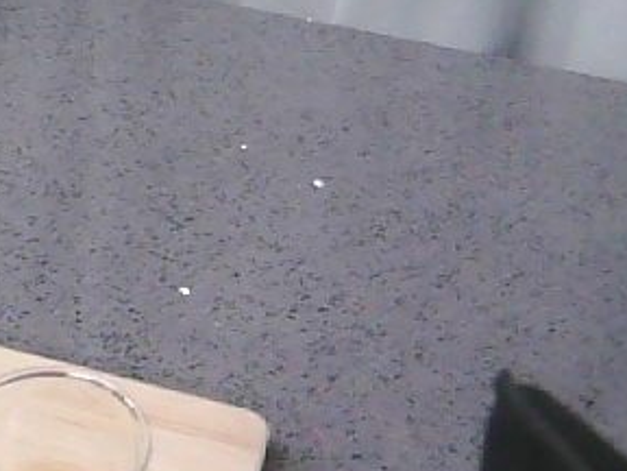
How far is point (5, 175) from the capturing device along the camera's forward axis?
0.462 metres

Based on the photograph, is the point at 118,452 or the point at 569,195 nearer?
the point at 118,452

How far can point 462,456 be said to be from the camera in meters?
0.378

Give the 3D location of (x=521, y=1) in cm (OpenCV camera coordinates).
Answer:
(11.9, -13.5, 61.9)

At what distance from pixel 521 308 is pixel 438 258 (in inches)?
1.61

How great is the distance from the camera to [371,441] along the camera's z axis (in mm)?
376

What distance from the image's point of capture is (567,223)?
0.501m

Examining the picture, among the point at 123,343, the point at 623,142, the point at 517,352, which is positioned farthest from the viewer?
the point at 623,142

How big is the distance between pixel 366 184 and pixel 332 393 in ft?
0.454

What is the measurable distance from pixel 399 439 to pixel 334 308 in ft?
0.221

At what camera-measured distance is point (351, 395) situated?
39.2 centimetres

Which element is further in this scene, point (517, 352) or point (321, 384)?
point (517, 352)

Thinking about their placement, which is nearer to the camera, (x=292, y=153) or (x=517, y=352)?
(x=517, y=352)

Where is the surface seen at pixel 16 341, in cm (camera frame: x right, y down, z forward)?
(-10.8, 3.8, 38.4)

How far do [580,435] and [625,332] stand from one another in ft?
1.173

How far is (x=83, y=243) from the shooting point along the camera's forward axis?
17.08 inches

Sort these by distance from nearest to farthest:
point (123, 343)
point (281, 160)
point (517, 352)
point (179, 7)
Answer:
point (123, 343) < point (517, 352) < point (281, 160) < point (179, 7)

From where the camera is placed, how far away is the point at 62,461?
0.325 m

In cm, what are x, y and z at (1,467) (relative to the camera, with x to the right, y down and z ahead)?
(-9.4, 6.9, 31.9)

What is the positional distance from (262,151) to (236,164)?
0.71 inches

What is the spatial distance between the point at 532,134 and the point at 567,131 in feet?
0.068

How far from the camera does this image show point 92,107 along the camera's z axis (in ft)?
1.691

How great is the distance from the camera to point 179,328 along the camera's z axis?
404 millimetres
